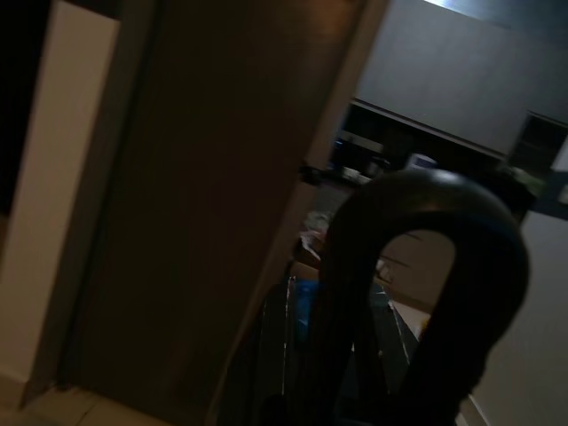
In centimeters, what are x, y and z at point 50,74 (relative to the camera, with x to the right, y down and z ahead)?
(-51.9, -30.1, 78.8)

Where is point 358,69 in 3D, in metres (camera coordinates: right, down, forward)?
(0.174, -0.343, 0.866)

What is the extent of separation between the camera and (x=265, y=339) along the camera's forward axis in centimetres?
7.6

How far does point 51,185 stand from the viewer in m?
0.820

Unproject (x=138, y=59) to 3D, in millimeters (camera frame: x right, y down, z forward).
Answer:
(-361, -373, 879)

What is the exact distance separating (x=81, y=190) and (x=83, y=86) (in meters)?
0.238

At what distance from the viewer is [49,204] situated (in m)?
0.830

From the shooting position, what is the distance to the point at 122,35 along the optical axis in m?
0.802

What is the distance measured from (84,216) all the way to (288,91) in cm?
59.7

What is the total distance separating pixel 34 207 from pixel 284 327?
95.7 cm

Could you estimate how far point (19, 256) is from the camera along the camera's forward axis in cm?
86.1

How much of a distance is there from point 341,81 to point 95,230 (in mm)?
743

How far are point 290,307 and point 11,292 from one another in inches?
41.76

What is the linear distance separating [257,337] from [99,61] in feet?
2.878

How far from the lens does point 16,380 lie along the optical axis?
93.1 centimetres

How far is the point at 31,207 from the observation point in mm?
835

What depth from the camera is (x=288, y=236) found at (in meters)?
0.938

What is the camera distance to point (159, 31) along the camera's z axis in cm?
87.1
